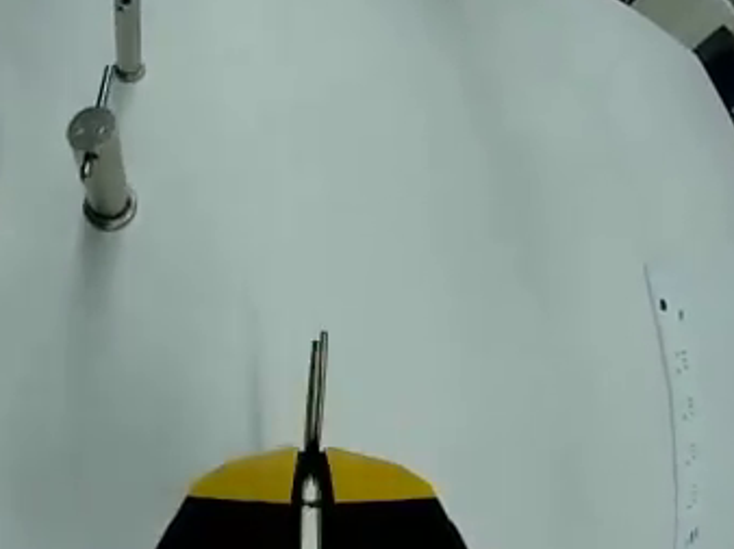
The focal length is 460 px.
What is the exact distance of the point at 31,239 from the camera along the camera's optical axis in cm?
16.9

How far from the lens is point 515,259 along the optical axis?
280 mm

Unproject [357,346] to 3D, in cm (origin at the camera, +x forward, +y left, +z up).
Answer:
(22.0, 0.4, -3.4)

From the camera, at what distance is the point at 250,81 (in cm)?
24.2

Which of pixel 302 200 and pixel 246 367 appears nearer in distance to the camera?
pixel 246 367

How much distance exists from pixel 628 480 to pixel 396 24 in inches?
14.77

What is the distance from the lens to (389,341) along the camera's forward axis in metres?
0.228

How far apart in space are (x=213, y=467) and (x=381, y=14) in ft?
1.037

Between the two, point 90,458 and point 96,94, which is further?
point 96,94

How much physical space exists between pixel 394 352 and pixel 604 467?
0.598 ft

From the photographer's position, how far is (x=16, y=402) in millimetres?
148

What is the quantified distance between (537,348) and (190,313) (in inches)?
7.80

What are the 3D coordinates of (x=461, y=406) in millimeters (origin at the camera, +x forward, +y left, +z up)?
(233, -51, -69)

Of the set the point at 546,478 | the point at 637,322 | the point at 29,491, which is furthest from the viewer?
the point at 637,322

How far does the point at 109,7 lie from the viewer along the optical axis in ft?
0.726

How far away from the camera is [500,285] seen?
0.879 ft

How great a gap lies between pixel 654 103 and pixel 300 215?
0.508 meters

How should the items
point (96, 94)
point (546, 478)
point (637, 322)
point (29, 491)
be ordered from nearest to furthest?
1. point (29, 491)
2. point (96, 94)
3. point (546, 478)
4. point (637, 322)

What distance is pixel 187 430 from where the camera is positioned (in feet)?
0.579

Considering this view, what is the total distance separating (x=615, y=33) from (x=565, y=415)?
52.2cm

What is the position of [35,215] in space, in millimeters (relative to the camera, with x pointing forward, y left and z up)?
(173, 152, 26)

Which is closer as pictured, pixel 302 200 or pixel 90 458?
pixel 90 458

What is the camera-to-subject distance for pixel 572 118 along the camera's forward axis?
0.363 metres
